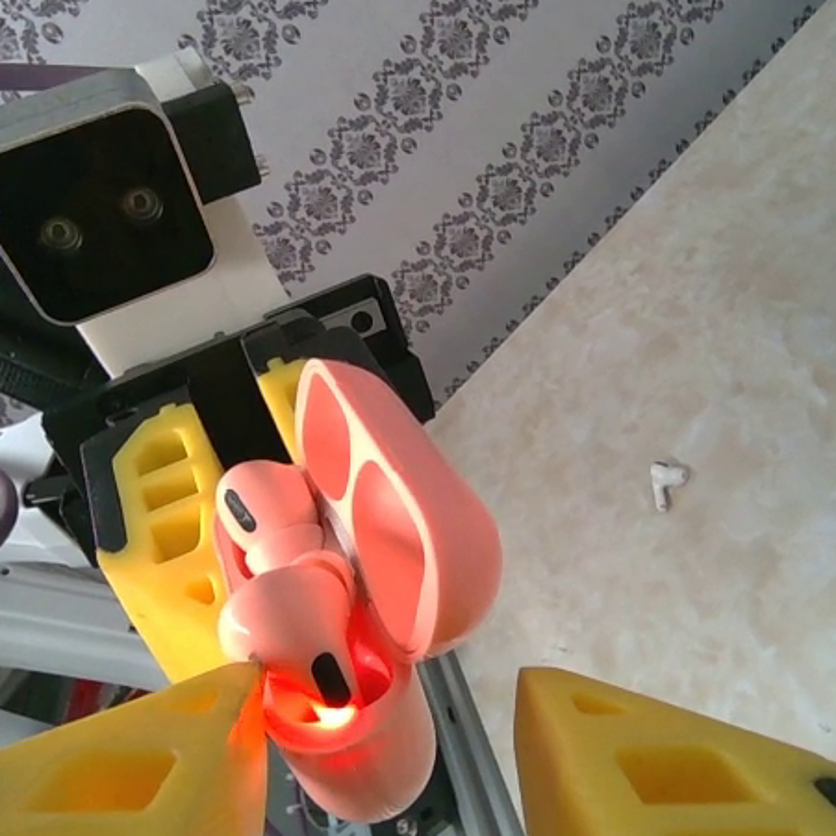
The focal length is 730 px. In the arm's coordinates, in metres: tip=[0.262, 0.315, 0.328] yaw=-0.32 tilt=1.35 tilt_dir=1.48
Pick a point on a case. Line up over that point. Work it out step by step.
Case: at (414, 514)
Spot straight below the gripper: (400, 702)
Offset right in the picture ≈ 0.017 m
Offset up in the picture ≈ 0.012 m
Picture right, in the arm's axes = (cos(yaw), sin(yaw)) = (cos(-0.32), sin(-0.32)) = (0.949, -0.315)
Picture up, in the arm's axes = (-sin(yaw), cos(yaw)) = (0.315, 0.949)
Move = offset right · picture right + offset up · picture up = 0.017 · (0.949, -0.315) + 0.012 · (0.315, 0.949) = (0.020, 0.006) m
Target = tip + move = (0.262, 0.315) + (0.020, 0.006) = (0.282, 0.321) m
Distance to move = √(0.020² + 0.006²) = 0.021 m
Already lined up (within 0.02 m)? 0.021 ≥ 0.02, so no
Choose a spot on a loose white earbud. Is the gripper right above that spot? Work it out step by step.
Loose white earbud: at (664, 479)
Spot straight below the gripper: (400, 702)
Offset right in the picture ≈ -0.063 m (measured parallel to the ground, though from here the point appears right of the landing spot)
Offset up in the picture ≈ 0.274 m
Picture right, in the arm's axes = (cos(yaw), sin(yaw)) = (cos(-0.32), sin(-0.32)) = (0.949, -0.315)
Picture up, in the arm's axes = (-sin(yaw), cos(yaw)) = (0.315, 0.949)
Move = offset right · picture right + offset up · picture up = -0.063 · (0.949, -0.315) + 0.274 · (0.315, 0.949) = (0.027, 0.280) m
Target = tip + move = (0.262, 0.315) + (0.027, 0.280) = (0.289, 0.595) m
Distance to move = √(0.027² + 0.280²) = 0.281 m
Lined up (within 0.02 m)? 0.281 ≥ 0.02, so no
